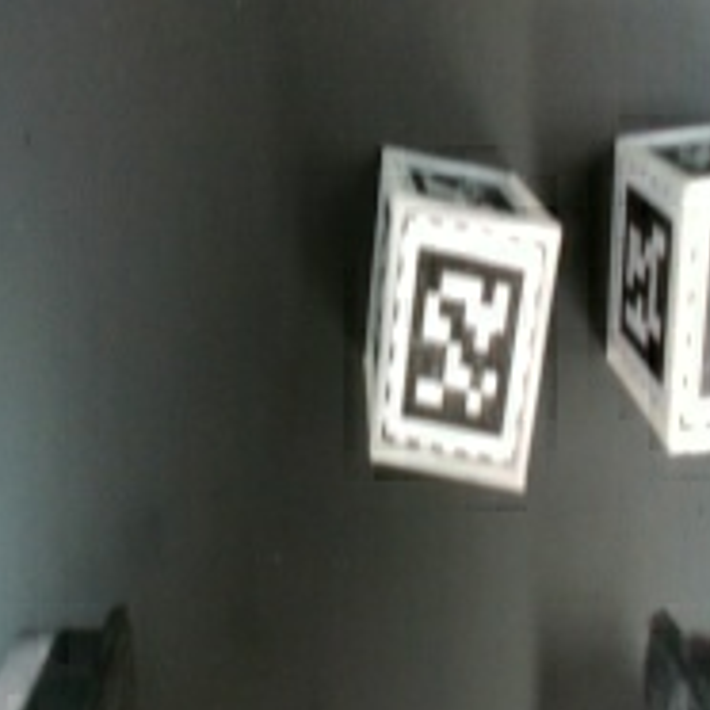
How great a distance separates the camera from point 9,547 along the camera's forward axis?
15.3cm

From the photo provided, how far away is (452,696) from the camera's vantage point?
0.17m

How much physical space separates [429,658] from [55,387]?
10.3 cm

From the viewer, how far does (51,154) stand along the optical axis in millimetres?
135

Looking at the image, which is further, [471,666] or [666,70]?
[471,666]

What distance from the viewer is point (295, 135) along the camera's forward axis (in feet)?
0.44

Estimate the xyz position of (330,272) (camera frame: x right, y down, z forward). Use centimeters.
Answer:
(-0.6, -1.1, 14.1)

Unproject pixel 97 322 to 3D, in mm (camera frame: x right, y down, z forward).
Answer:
(-61, -4, 142)

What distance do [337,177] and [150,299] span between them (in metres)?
0.05

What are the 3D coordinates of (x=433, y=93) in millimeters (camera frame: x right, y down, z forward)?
(17, -33, 134)

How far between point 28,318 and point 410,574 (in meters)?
0.10

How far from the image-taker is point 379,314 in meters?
0.12

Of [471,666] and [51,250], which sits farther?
[471,666]

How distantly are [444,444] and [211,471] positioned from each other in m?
0.06

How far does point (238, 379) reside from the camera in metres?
0.15

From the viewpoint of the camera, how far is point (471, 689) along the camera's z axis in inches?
6.49

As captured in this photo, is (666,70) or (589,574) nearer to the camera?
(666,70)

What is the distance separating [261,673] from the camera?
0.16 meters

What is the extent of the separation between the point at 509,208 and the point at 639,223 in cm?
3.0

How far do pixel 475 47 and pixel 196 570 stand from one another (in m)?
0.10

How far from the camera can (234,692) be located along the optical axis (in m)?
0.16
